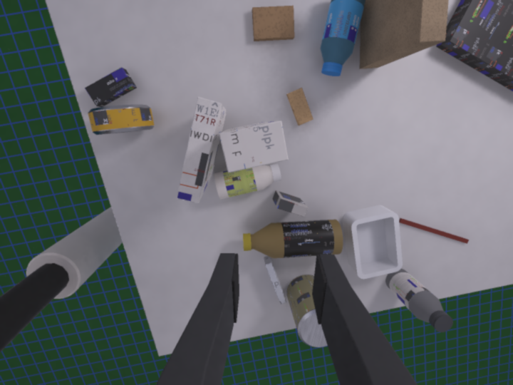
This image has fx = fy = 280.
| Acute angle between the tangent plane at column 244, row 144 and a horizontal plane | 0 deg |
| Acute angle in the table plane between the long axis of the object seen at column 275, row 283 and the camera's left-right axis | 70 deg |
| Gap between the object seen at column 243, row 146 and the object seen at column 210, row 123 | 7 mm |
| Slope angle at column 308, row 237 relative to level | 28 deg |
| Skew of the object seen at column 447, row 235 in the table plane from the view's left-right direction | 18 deg |
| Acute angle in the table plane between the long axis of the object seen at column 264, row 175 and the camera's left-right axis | 12 deg |
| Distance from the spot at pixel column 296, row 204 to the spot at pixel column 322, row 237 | 74 mm |
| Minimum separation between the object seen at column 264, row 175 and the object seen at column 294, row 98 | 73 mm |
